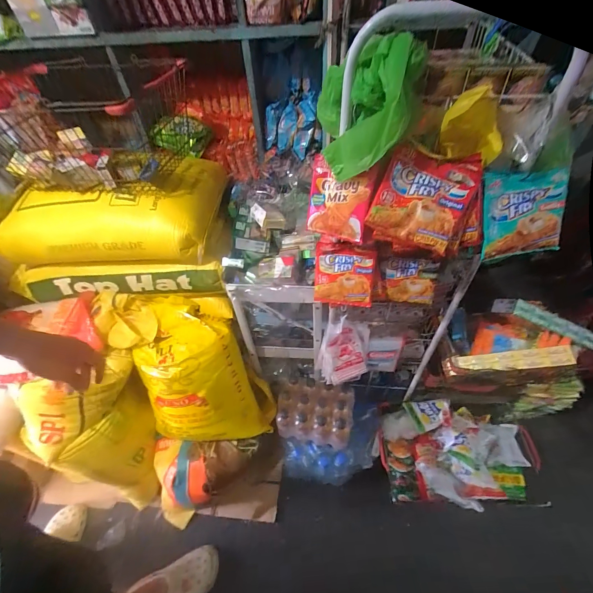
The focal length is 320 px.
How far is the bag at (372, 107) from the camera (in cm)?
45.9
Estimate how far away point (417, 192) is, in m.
0.486
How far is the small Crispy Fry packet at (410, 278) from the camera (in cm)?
67.6
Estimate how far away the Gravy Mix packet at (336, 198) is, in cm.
53.4
